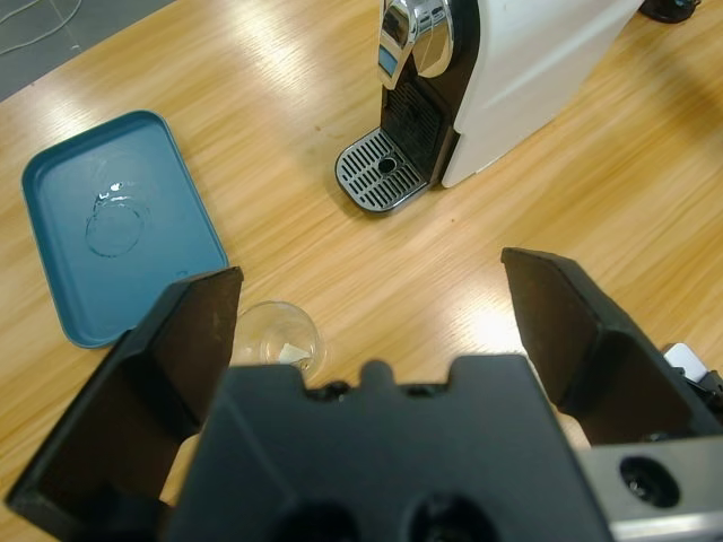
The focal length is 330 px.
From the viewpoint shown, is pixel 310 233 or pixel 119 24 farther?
pixel 119 24

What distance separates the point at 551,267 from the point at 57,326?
17.37 inches

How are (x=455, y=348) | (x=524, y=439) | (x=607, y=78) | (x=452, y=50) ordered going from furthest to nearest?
1. (x=607, y=78)
2. (x=455, y=348)
3. (x=452, y=50)
4. (x=524, y=439)

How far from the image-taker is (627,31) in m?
0.43

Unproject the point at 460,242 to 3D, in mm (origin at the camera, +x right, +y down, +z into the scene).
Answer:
(99, -55, 365)

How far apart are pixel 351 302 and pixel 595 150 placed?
0.34 metres

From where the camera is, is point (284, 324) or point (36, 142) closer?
point (284, 324)

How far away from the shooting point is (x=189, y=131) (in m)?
0.38

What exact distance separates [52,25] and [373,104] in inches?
72.10

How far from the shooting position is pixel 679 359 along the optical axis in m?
0.33

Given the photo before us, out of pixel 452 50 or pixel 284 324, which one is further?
pixel 284 324

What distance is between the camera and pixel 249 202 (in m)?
0.37

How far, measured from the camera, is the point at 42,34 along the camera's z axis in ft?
4.25

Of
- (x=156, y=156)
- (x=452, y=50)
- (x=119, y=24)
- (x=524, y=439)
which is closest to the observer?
(x=524, y=439)

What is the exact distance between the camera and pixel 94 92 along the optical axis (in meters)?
0.39

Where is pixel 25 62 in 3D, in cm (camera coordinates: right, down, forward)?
(-138.8, -92.9, 126.8)

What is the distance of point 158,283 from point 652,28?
699 millimetres

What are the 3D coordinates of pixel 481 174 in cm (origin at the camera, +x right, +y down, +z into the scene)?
(12.8, -13.5, 38.2)

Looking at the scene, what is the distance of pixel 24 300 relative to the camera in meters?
0.34

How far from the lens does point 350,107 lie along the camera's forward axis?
1.296ft

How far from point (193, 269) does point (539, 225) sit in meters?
0.38

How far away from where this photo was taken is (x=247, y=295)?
0.35 m

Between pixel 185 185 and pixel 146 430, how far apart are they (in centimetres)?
36.1
